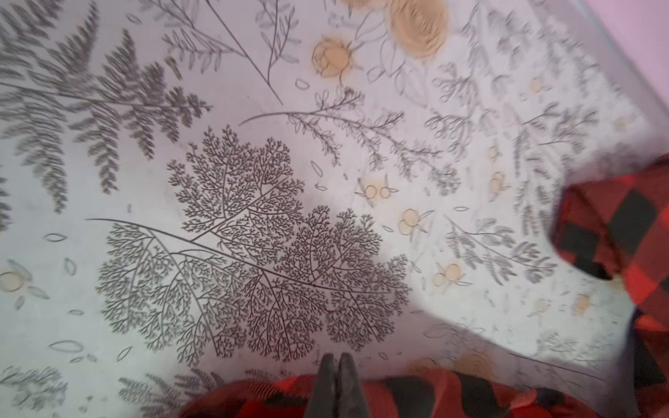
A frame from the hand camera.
Prompt: Work out which of point (554, 306) and point (120, 335) is closer to the camera.
Response: point (120, 335)

Prompt: How much distance separates the camera from point (444, 306)?
Response: 7.4 inches

Prompt: How far off is point (183, 216) from whoever took this picture?
Response: 5.2 inches

Prompt: distance from camera to point (151, 152)?
Response: 4.9 inches

Prompt: What's the camera depth reading for point (179, 285)?
Response: 5.3 inches

Prompt: depth of point (248, 194)
Response: 5.5 inches

Prompt: Using depth, how far is point (120, 335) from point (554, 306)?
Response: 11.1 inches

